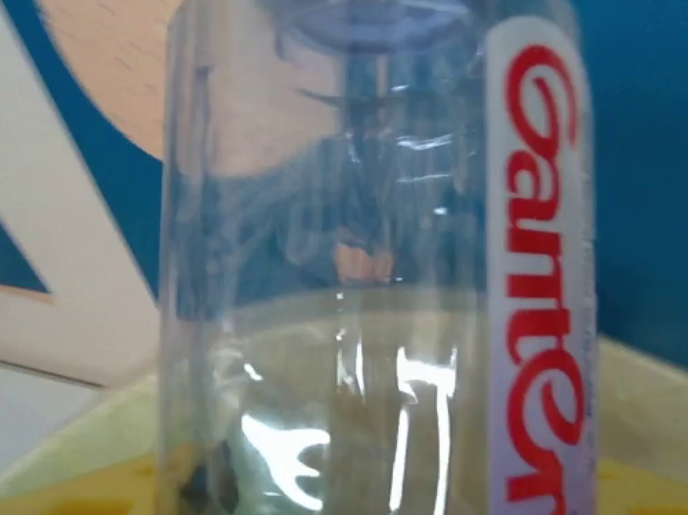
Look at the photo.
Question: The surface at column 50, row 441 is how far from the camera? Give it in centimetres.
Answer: 16.7 centimetres.

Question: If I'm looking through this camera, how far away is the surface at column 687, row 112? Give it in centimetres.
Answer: 21.4 centimetres.

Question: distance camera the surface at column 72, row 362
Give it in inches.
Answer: 23.0 inches.

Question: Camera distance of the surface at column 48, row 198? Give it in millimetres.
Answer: 407 millimetres.

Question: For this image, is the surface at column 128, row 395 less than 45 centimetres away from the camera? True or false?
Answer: True.

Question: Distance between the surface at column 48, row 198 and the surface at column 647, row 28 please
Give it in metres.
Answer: 0.392 metres.

